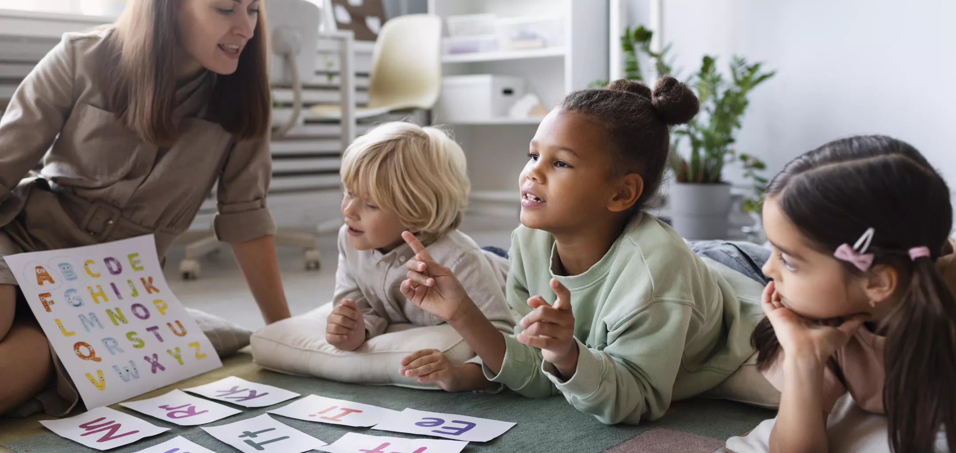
Query: Which of these is closer to the viewer: the rolled-up sleeve located at (245,193) or the white storage box located at (478,97)?
Result: the rolled-up sleeve
Query: What's the depth to the beige floor cushion located at (357,364)? Roughly is fine. Spell it out.
Result: two hundred ten centimetres
Query: What is the direct line distance between the white storage box located at (478,97) and pixel (50,136)? Roughly is fine. Spell it out.
Result: two hundred seventy-two centimetres
Query: Give the depth of the white paper card located at (445,426) relative to the camera. Roughly is fine. Spell it out.
Result: one hundred eighty-six centimetres
Query: Which object lies further away from the lens, pixel (140,114) or pixel (314,160)?
Result: pixel (314,160)
